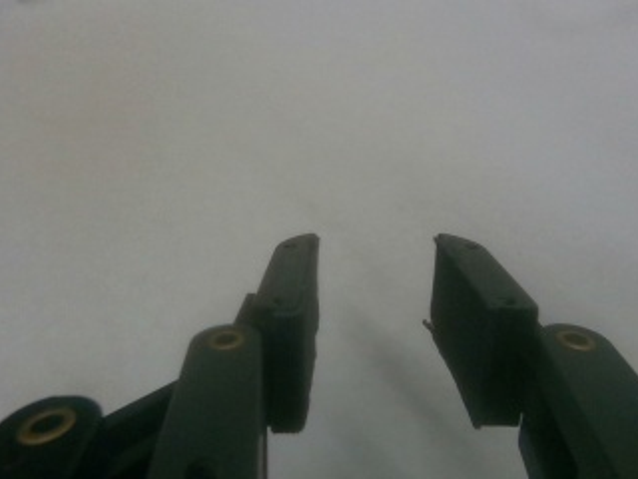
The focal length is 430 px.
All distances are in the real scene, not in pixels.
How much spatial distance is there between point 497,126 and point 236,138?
4.49 inches

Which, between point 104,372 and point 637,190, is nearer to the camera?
point 104,372

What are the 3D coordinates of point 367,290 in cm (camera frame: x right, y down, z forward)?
(1.7, 1.8, 15.1)

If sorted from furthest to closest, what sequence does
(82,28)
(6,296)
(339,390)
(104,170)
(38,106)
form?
1. (82,28)
2. (38,106)
3. (104,170)
4. (6,296)
5. (339,390)

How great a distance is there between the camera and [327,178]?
6.92 inches

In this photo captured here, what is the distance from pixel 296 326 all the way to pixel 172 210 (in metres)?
0.116

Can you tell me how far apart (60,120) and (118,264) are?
0.281 ft

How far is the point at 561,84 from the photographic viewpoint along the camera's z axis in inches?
7.78

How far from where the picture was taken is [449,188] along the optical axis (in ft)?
0.560

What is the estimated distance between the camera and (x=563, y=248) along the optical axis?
155 millimetres

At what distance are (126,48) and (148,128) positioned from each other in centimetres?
6.2

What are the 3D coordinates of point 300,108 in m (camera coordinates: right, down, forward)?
(-0.008, -0.059, 0.196)

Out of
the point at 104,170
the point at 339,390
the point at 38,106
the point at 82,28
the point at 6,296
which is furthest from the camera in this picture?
the point at 82,28

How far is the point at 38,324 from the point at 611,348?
165 millimetres

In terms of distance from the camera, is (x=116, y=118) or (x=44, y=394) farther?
(x=116, y=118)

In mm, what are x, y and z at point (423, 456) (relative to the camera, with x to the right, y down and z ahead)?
(30, 63, 123)

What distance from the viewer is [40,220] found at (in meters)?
0.172

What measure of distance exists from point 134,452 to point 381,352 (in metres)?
0.091

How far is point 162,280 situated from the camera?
0.157 meters

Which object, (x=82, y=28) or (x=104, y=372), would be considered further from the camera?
(x=82, y=28)

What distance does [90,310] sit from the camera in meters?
0.152

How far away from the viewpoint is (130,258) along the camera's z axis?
0.162 meters

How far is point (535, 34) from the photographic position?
216 mm
